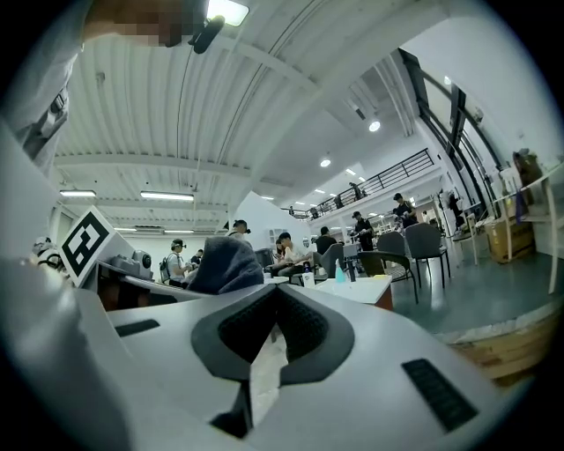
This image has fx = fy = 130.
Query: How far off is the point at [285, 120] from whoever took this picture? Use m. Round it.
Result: 1.6 meters
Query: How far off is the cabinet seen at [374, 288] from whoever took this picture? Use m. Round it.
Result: 0.7 meters
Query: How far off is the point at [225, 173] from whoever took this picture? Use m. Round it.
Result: 2.4 meters
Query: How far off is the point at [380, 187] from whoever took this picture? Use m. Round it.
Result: 5.2 meters
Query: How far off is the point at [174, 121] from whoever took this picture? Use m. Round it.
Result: 1.3 meters
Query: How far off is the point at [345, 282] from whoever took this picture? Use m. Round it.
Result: 1.0 meters
